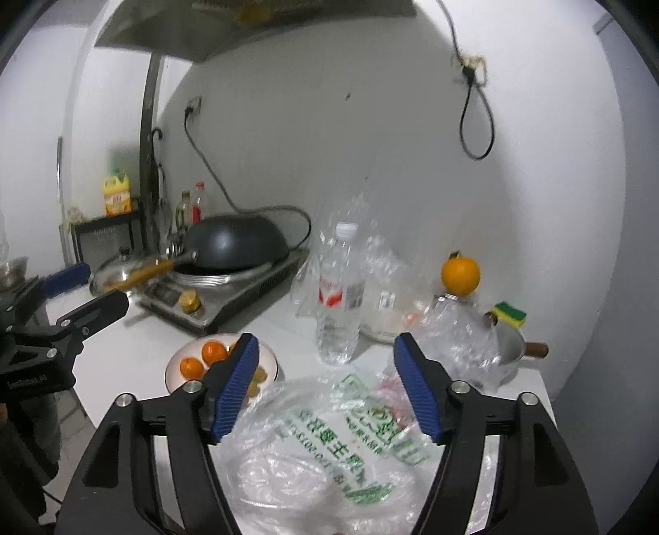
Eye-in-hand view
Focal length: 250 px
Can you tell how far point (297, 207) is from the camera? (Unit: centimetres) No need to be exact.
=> 75 centimetres.
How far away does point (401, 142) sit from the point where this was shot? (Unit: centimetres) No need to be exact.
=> I'd say 57 centimetres.
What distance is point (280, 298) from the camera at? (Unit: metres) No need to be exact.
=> 0.63 metres, roughly.
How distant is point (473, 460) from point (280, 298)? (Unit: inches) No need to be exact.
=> Approximately 24 inches.
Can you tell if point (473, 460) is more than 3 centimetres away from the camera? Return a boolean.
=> true
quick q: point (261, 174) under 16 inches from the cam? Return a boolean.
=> false
